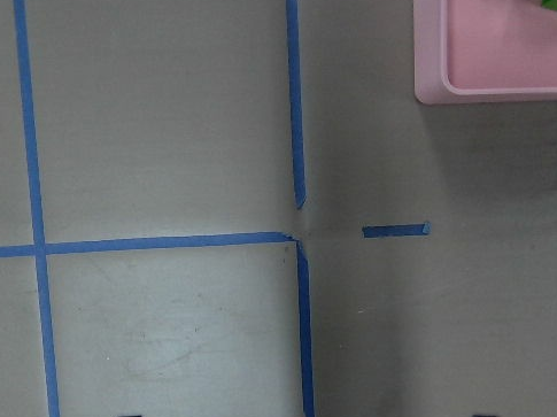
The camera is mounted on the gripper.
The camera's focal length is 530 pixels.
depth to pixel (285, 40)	48.0cm
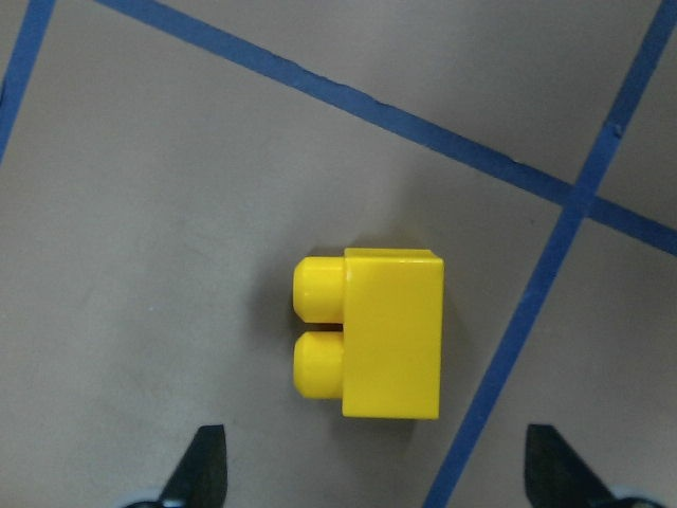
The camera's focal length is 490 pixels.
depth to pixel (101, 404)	22.4cm
